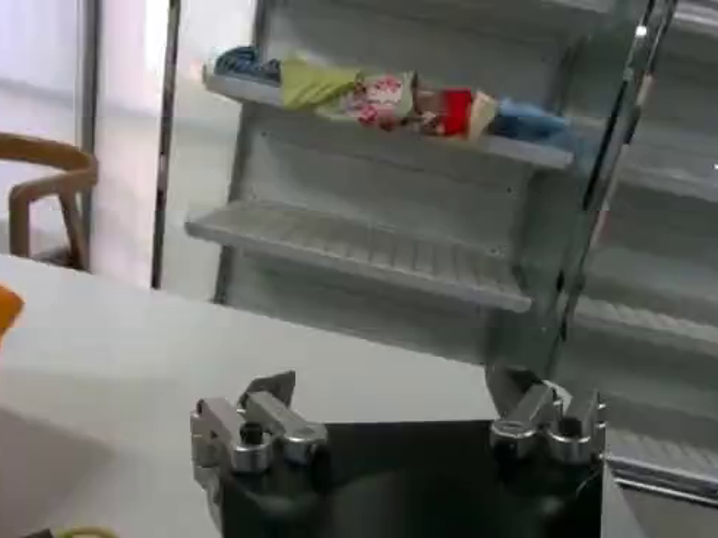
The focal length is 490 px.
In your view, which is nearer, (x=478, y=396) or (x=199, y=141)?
(x=478, y=396)

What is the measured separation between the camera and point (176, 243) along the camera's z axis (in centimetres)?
126.6

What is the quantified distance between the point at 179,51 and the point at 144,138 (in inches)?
34.46

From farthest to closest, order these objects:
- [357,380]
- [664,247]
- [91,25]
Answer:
[91,25] > [664,247] > [357,380]

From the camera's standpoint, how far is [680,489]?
44.98 inches

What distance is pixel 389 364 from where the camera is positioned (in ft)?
2.005

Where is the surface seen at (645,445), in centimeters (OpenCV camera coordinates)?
(80.5, 49.3, 130.0)

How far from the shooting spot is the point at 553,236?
1.174m

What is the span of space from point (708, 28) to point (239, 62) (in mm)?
1035

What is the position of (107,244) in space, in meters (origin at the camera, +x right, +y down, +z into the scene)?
(-1.007, -0.096, 1.990)

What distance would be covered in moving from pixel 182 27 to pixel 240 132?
15.57 inches

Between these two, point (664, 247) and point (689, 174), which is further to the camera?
point (664, 247)

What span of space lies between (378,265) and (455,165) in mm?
466

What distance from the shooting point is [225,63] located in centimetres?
121.7

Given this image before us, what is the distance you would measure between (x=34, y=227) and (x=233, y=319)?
167.3cm

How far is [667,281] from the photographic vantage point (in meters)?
1.397

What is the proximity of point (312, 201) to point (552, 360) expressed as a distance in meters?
0.873

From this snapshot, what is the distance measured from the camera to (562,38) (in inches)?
51.22

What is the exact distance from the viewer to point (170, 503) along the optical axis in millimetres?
355

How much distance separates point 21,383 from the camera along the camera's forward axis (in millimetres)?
451

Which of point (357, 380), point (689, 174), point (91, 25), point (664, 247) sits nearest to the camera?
point (357, 380)

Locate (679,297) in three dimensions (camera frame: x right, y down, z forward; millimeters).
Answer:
(978, 87, 1420)

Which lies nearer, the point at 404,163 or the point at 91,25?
the point at 404,163
